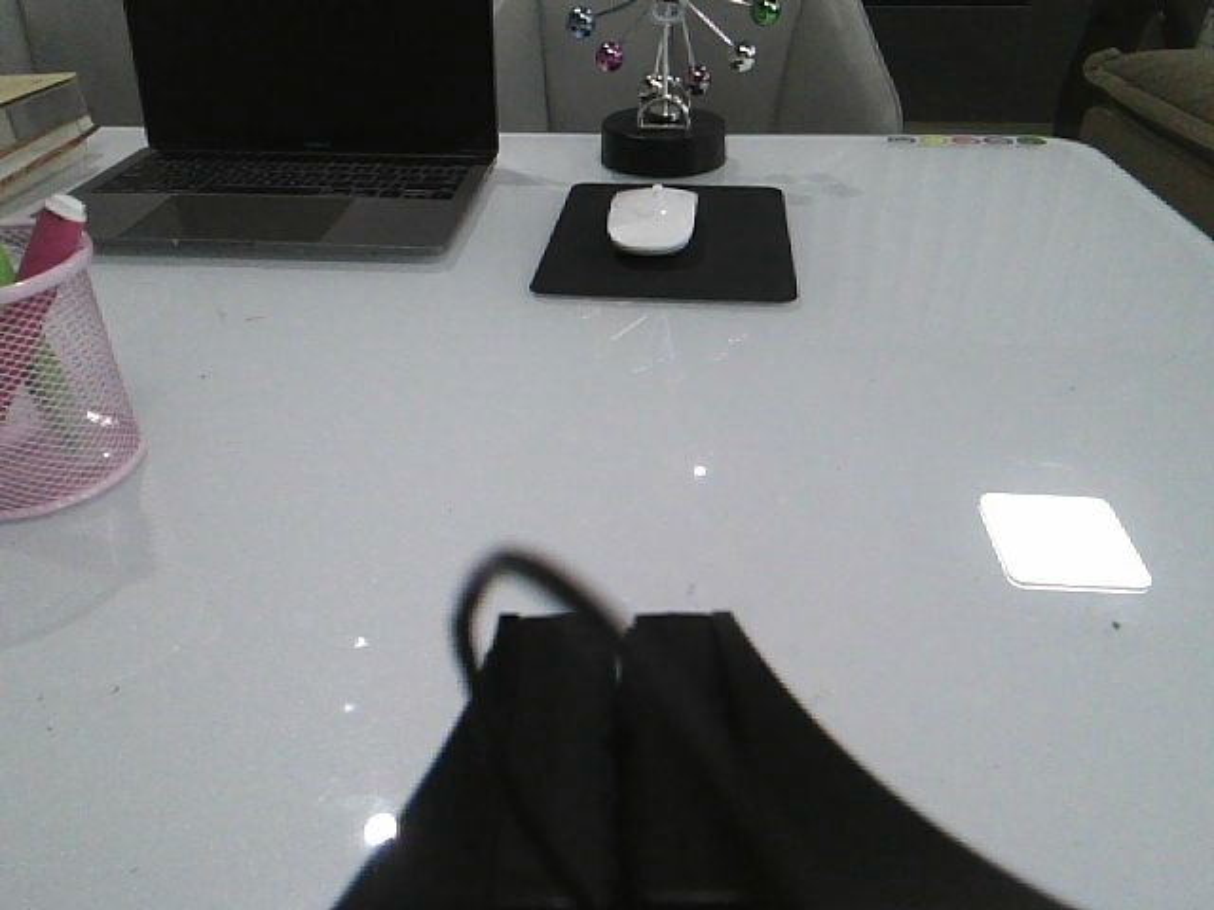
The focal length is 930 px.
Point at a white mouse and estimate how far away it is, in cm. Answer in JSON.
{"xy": [651, 218], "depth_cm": 61.3}
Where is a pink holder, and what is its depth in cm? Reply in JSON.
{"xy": [69, 435], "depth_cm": 38.7}
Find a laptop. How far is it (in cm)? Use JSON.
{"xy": [323, 127], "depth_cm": 78.2}
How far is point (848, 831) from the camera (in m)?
0.072
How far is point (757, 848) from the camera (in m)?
0.073
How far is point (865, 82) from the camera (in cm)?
87.7
